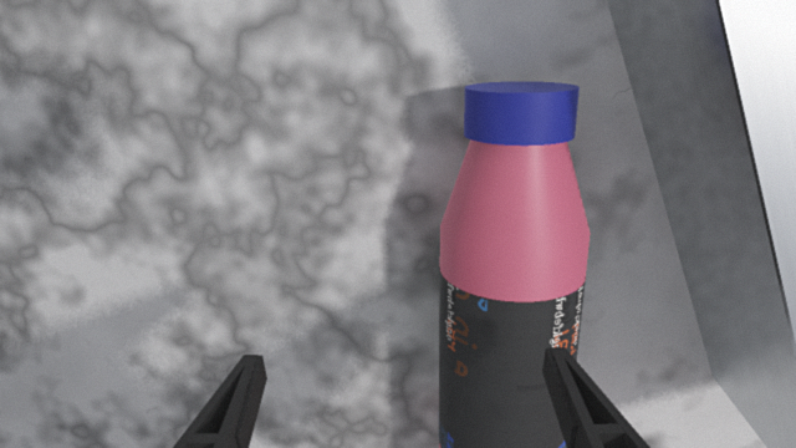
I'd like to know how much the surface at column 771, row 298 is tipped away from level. 90°
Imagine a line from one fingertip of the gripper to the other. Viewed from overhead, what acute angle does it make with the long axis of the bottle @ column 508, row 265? 90°
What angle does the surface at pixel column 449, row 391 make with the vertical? 31°
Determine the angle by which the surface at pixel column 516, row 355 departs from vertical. 90°
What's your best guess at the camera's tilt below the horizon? 70°
